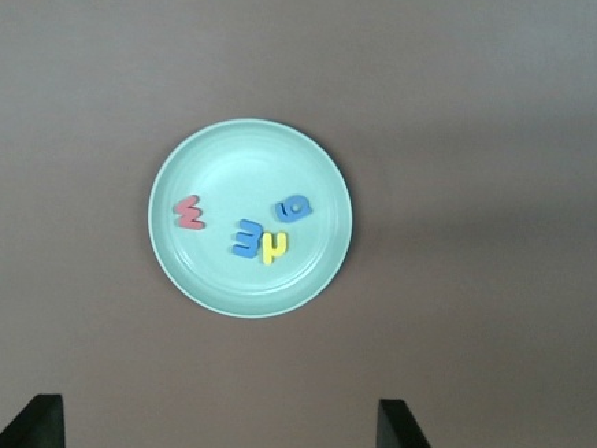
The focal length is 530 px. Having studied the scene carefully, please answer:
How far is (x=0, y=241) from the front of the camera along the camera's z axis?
54.1 cm

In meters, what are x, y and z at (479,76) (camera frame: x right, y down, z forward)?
(0.172, -0.141, 0.520)

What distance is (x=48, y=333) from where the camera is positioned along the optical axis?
1.856ft

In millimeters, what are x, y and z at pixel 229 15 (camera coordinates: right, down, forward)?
(-66, -198, 500)

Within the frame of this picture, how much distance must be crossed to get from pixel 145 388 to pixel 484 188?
420 mm

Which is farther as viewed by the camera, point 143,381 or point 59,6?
point 143,381

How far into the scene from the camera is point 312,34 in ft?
1.66

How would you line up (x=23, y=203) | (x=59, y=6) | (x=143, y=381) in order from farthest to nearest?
(x=143, y=381), (x=23, y=203), (x=59, y=6)

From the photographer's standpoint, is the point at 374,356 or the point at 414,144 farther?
the point at 374,356

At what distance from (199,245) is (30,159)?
0.19 meters

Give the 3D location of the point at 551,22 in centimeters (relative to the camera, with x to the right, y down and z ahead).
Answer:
(23.4, -18.8, 51.1)

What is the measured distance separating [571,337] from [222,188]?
40.1cm

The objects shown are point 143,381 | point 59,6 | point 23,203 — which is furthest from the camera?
point 143,381

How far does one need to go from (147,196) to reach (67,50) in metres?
0.16

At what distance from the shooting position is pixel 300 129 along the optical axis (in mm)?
526

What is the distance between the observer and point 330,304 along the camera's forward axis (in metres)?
0.57

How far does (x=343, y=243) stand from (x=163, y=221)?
0.592 ft

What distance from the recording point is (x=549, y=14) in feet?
1.67

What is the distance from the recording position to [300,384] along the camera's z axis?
0.59m

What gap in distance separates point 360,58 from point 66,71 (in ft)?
0.94

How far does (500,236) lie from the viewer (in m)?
0.56

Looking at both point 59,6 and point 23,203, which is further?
point 23,203

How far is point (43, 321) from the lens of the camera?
0.56 metres
